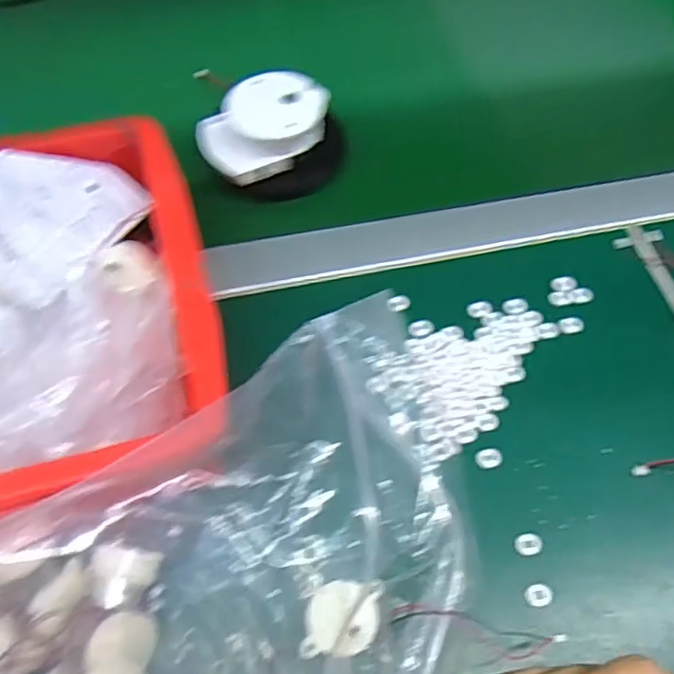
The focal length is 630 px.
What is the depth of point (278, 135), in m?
0.422
